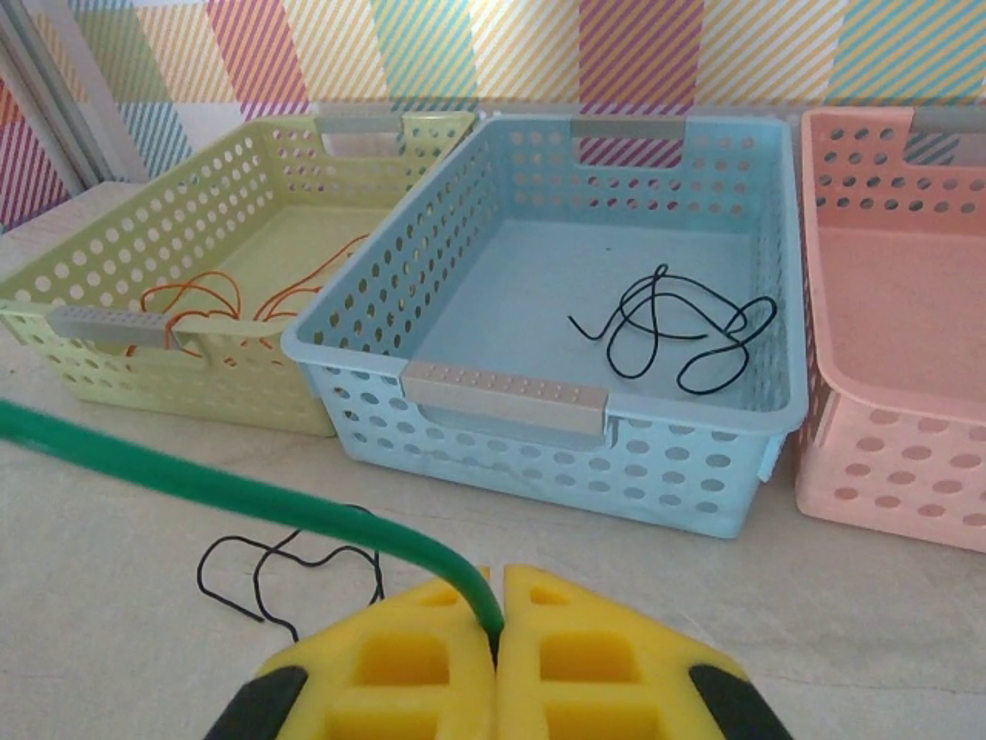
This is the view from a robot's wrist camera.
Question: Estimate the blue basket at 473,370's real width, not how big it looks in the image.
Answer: The blue basket at 473,370: about 8 inches.

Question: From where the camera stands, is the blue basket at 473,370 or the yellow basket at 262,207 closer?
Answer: The blue basket is the nearer one.

